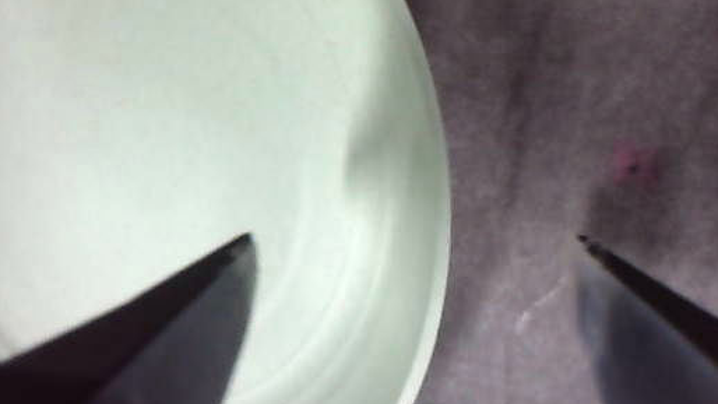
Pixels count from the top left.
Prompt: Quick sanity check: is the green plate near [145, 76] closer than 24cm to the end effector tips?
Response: yes

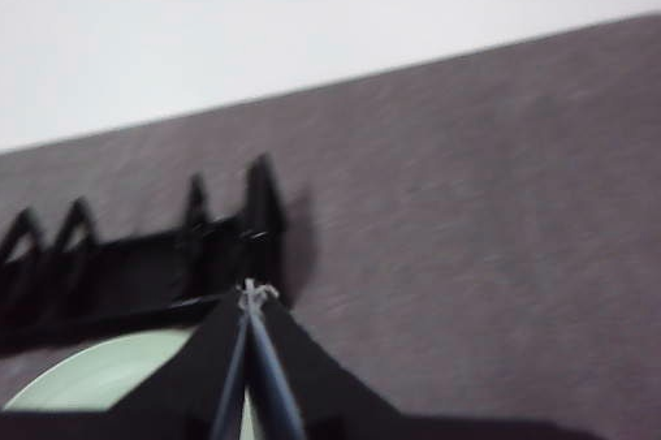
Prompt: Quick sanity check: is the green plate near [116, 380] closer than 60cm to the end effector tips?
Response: yes

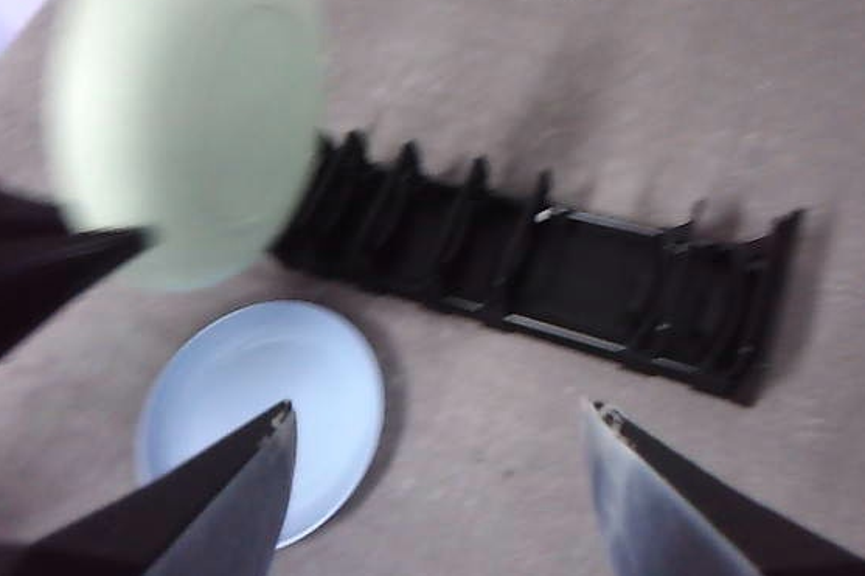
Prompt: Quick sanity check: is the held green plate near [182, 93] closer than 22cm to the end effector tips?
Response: no

